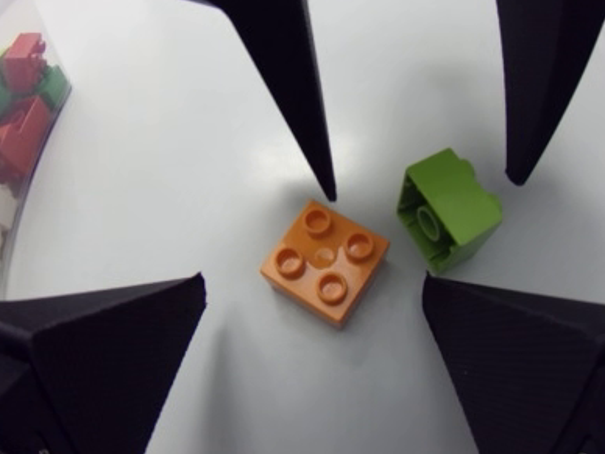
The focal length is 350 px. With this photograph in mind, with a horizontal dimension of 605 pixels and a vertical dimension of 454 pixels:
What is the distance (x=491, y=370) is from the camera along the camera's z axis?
64 millimetres

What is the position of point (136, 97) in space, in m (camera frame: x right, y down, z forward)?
(-0.103, -0.077, 0.190)

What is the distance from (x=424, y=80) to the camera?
166 millimetres

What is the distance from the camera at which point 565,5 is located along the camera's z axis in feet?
0.212

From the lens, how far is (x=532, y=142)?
9.8 centimetres

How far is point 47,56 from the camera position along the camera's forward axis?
0.579ft

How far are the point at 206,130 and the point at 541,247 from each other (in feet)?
0.542

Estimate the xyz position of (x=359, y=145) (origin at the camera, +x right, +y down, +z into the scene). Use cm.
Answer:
(2.5, -3.6, 15.4)

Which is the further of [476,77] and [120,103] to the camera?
[120,103]

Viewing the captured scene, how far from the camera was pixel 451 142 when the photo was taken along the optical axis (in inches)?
5.83

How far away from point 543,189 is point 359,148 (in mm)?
88

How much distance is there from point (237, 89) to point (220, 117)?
2.1 centimetres

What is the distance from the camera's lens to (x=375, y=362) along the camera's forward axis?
0.378ft

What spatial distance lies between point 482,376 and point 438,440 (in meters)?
0.051

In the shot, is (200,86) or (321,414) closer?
(321,414)

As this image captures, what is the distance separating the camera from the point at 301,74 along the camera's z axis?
3.43 inches

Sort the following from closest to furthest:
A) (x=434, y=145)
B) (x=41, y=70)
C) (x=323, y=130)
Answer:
(x=323, y=130) → (x=434, y=145) → (x=41, y=70)

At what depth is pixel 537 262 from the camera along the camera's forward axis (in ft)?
0.393

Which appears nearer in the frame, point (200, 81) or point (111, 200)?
point (111, 200)

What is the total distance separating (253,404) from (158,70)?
19.8cm

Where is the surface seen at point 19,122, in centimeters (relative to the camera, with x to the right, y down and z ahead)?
(-17.4, -5.8, 15.8)

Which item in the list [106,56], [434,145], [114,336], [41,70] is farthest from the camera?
[106,56]

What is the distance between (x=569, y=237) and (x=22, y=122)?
299 mm
